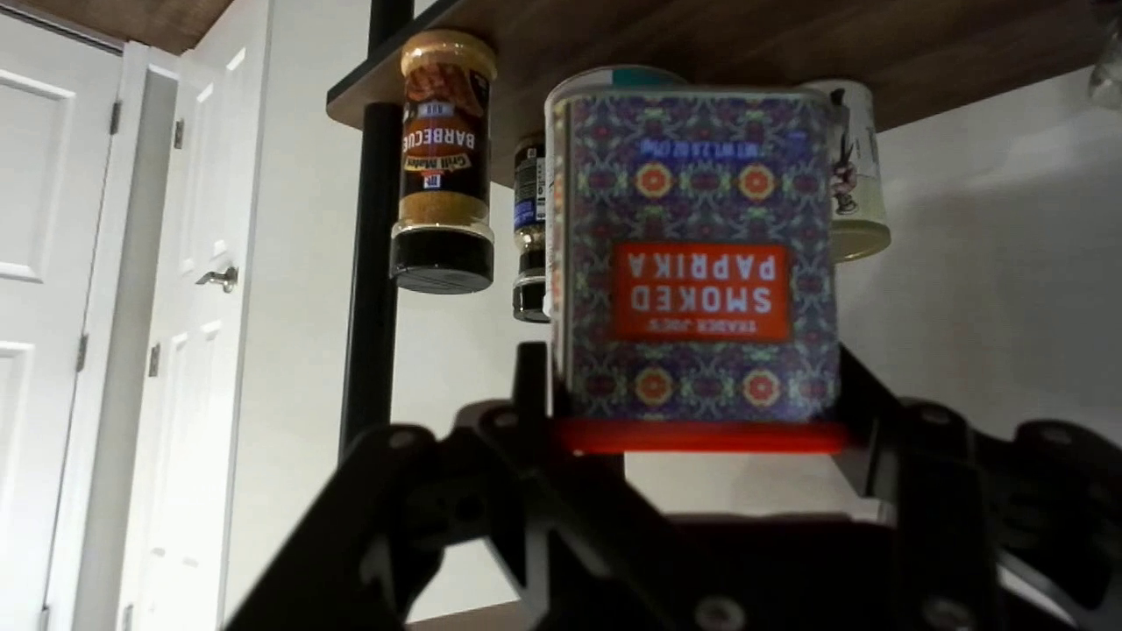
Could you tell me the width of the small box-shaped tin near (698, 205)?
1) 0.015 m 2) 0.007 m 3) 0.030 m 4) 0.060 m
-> 4) 0.060 m
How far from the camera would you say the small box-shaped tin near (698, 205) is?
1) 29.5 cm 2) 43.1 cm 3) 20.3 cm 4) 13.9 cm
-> 4) 13.9 cm
